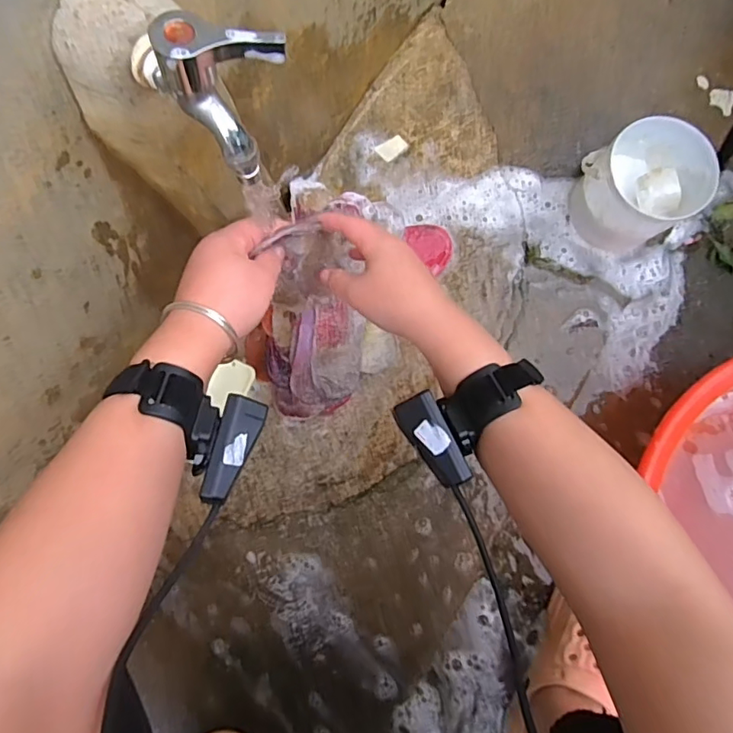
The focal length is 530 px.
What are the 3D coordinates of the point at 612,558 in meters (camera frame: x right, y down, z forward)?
(0.139, 0.107, 0.310)

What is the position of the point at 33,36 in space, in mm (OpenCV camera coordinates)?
(-179, -178, 269)

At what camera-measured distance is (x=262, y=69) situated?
471 millimetres

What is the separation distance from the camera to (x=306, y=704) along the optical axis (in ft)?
2.160

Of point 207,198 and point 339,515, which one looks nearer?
point 207,198

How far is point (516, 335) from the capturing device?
0.691 m

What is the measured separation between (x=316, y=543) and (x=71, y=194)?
18.85 inches

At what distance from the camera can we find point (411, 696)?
66.2cm

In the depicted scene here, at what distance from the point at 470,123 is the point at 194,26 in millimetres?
552

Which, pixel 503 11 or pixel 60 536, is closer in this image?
pixel 60 536

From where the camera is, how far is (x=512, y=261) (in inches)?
27.50

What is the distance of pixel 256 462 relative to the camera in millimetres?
675

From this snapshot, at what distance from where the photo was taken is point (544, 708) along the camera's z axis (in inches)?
23.96

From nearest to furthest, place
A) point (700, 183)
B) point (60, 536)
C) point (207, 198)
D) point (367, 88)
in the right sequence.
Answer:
1. point (60, 536)
2. point (207, 198)
3. point (700, 183)
4. point (367, 88)

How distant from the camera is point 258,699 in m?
0.658

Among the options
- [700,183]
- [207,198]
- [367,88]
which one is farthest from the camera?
[367,88]

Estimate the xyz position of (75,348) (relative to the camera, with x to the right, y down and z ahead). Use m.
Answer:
(-0.260, -0.018, 0.473)

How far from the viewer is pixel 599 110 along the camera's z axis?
738 mm

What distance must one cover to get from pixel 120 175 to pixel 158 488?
23.9 cm

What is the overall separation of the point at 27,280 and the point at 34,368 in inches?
3.79

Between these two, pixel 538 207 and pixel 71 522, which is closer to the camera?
pixel 71 522

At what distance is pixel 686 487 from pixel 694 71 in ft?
1.954

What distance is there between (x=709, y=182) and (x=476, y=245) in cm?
28.0
